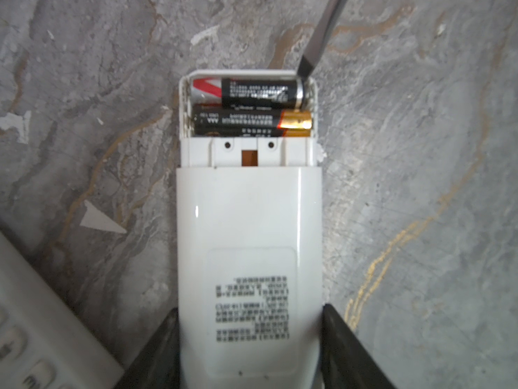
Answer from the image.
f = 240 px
> left or right: which way should the white remote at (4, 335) move to be centred horizontally in the shot?
right
> How must the battery at (240, 94) translate in the camera frame (left/right, up/down, forward/back) to arrive where the white remote at (4, 335) is? (Unit: cm) A rough figure will do. Use signs: + is right and down and forward.
(-8, 8, -1)
